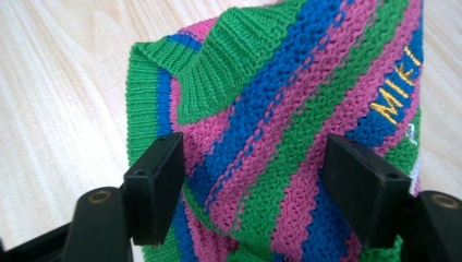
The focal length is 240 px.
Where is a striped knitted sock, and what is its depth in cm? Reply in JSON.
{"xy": [281, 73], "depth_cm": 7.5}
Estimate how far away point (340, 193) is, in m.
0.076
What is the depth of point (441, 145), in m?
0.117
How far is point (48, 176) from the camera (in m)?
0.119
